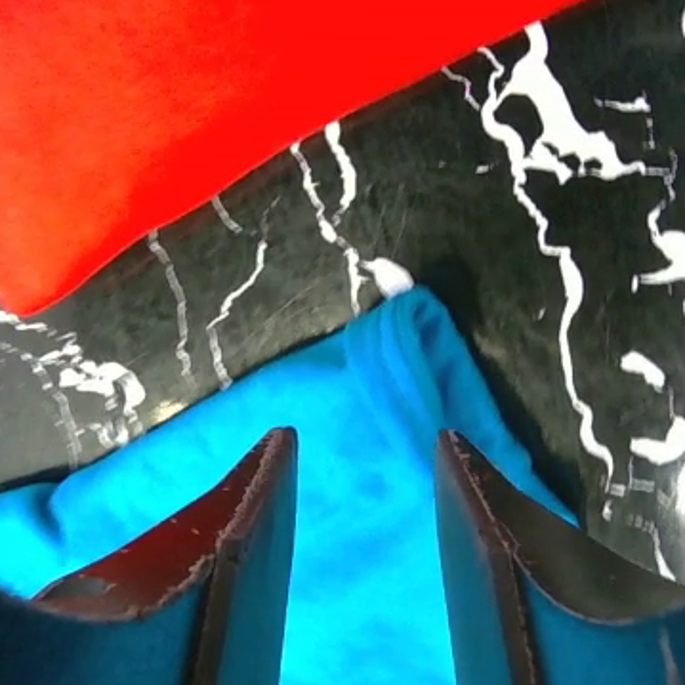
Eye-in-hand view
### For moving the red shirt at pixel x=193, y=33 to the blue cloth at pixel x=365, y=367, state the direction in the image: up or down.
down

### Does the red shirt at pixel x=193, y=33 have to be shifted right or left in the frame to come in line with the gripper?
right

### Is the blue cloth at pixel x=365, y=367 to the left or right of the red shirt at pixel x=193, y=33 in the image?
right

